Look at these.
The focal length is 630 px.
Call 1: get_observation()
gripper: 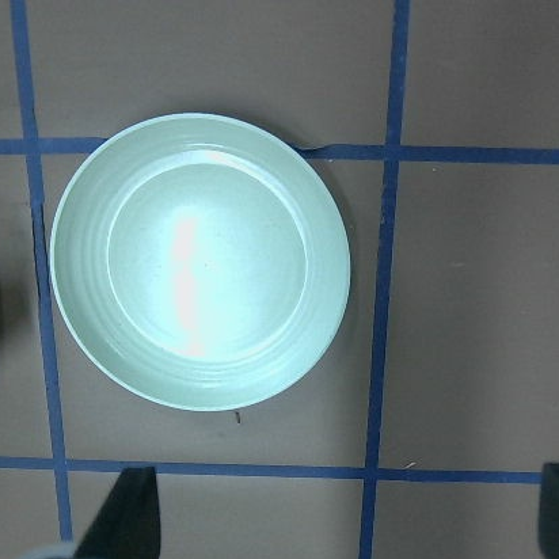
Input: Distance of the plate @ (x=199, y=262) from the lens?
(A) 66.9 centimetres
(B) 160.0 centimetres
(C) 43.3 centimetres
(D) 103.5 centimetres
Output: C
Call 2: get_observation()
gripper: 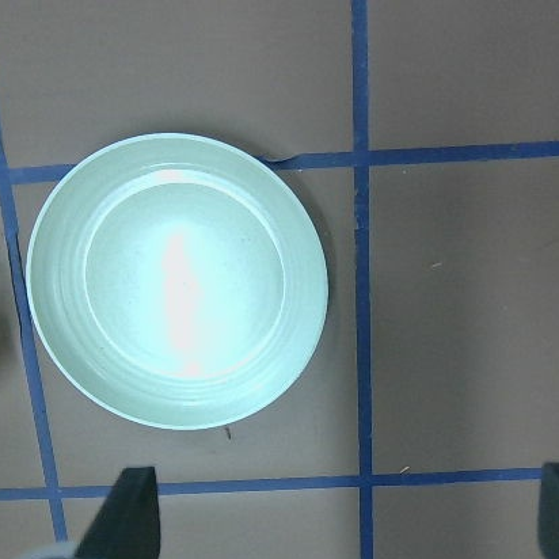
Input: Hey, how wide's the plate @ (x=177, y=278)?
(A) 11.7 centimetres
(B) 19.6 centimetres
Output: B
